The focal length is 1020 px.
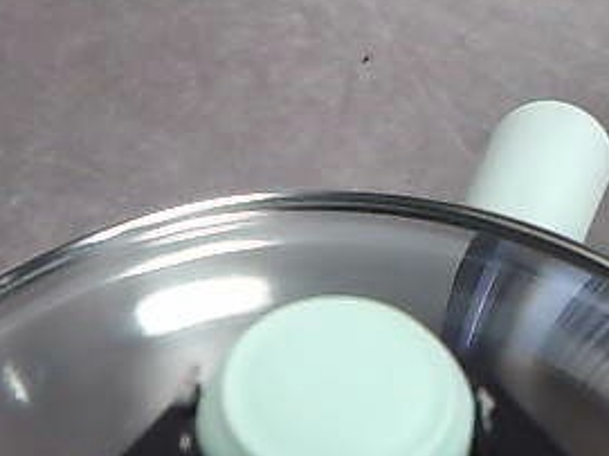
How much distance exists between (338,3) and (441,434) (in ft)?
1.442

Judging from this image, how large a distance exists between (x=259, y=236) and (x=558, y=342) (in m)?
0.054

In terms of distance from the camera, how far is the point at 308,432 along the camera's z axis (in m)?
0.102

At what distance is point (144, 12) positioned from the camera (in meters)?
0.512

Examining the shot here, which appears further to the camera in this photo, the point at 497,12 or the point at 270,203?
the point at 497,12

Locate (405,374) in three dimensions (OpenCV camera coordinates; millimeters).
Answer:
(10, 15, 106)

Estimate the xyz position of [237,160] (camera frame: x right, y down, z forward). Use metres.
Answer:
(-0.028, -0.028, 0.429)

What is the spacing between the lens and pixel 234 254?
0.584 ft

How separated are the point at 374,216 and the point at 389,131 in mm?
269

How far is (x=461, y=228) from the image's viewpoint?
0.177m

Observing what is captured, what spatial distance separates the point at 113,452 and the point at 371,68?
1.099 feet

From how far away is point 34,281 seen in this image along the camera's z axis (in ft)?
0.566

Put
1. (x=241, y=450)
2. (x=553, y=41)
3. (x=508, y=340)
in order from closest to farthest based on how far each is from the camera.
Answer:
(x=241, y=450) < (x=508, y=340) < (x=553, y=41)

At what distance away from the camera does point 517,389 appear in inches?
6.60

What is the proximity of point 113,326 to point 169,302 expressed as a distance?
0.010 meters

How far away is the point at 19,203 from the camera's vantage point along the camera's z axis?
0.409 meters

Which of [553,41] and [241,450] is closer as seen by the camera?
[241,450]

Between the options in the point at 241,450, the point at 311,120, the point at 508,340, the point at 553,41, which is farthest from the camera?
the point at 553,41

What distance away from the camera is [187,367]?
0.172m

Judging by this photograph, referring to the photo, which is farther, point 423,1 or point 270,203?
point 423,1

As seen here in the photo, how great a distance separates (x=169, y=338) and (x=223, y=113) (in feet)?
0.944

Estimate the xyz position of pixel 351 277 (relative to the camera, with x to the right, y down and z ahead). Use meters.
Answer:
(0.008, 0.008, 0.176)

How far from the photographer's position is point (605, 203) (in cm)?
41.1
